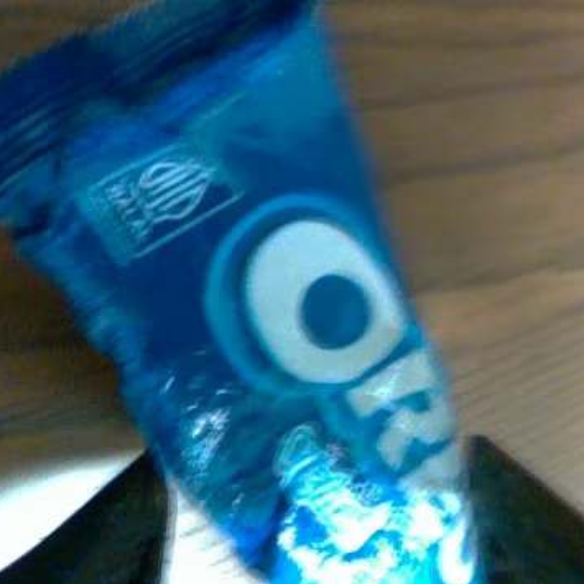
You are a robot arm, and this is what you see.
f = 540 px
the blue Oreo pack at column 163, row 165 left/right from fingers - Left 17 millimeters.
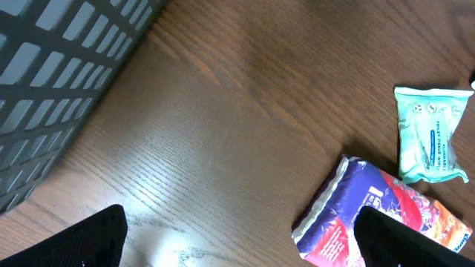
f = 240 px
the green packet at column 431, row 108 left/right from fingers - Right 235 millimeters.
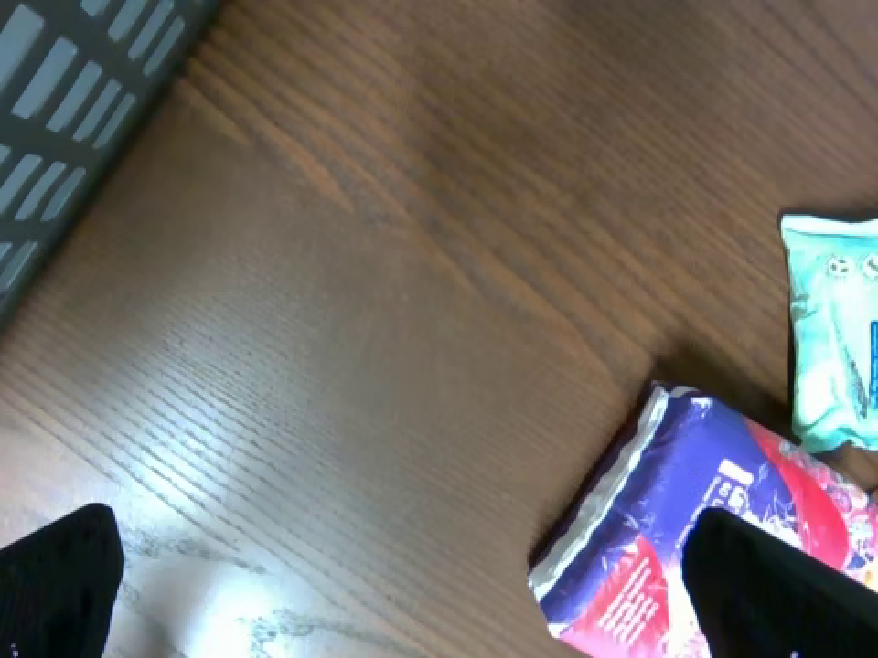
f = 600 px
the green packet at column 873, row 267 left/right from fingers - Right 235 millimeters.
